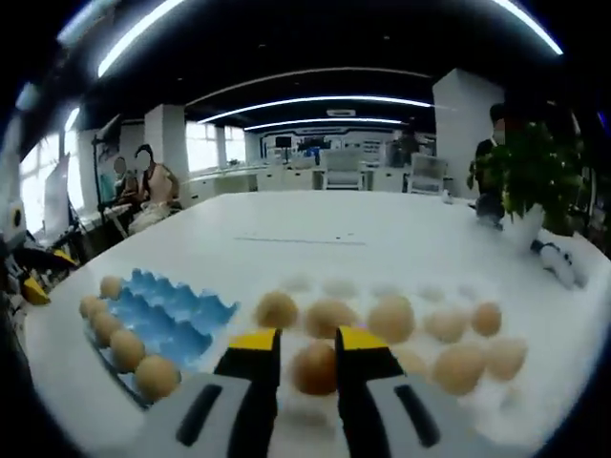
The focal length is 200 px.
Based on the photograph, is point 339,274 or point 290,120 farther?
point 290,120

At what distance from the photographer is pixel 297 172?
2.524 metres

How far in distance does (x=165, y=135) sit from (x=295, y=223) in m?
4.289

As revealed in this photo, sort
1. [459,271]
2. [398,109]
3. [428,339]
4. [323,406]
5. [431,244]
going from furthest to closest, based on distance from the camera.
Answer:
[398,109] > [431,244] > [459,271] > [428,339] > [323,406]

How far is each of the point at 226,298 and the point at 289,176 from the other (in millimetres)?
2474

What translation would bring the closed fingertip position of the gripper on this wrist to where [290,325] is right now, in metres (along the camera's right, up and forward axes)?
(-0.026, -0.021, 0.030)

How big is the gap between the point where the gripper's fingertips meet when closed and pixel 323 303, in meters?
0.034

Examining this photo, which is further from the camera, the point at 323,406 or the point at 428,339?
the point at 428,339

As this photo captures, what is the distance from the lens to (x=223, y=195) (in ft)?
3.333

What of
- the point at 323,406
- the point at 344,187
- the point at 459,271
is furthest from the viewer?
the point at 344,187

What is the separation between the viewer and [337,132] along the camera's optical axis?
221.90 inches

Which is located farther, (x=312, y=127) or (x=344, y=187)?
(x=312, y=127)

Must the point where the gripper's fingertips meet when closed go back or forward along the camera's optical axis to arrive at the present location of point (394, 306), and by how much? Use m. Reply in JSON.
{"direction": "forward", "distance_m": 0.019}

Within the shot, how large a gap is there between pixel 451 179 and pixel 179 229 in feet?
9.929

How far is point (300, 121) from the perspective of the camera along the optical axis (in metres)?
5.543

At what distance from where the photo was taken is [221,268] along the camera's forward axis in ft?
1.044

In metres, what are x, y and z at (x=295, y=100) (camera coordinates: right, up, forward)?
(-0.310, 3.301, 4.075)

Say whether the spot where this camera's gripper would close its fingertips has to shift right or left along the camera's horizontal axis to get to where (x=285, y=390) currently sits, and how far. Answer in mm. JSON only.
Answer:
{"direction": "left", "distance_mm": 26}

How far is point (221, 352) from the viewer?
129 mm

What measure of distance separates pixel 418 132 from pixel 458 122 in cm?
349.1

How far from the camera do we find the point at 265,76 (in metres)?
2.872

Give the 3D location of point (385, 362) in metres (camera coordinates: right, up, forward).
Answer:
(0.031, -0.051, 0.065)

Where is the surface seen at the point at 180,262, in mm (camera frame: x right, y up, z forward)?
(-251, -53, 336)

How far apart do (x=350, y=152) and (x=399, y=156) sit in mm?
1169

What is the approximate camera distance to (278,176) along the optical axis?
258.4 centimetres

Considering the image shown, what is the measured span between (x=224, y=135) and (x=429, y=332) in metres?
6.563

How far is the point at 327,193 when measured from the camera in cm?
89.2
